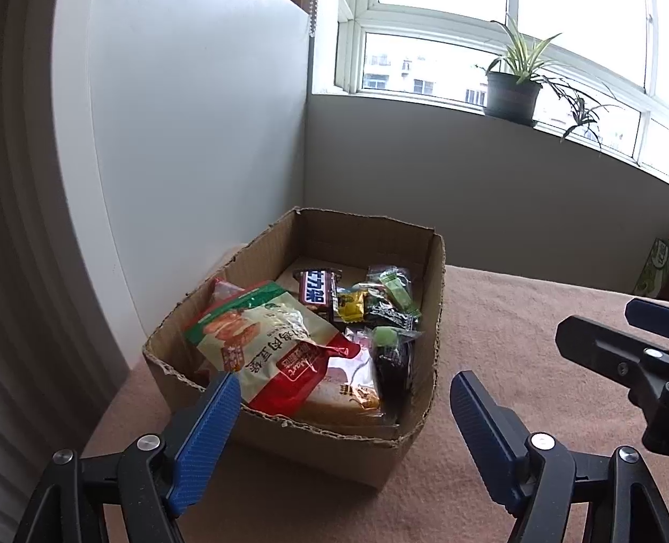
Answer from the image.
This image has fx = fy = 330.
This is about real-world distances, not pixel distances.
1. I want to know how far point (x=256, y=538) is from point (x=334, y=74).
Around 146.3 cm
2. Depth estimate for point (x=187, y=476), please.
Around 6.6 cm
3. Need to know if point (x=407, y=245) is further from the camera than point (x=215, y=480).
Yes
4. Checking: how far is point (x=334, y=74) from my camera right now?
Around 121.6 cm
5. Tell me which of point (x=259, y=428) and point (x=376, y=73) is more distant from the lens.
Point (x=376, y=73)
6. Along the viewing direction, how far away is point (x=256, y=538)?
Around 13.1 cm
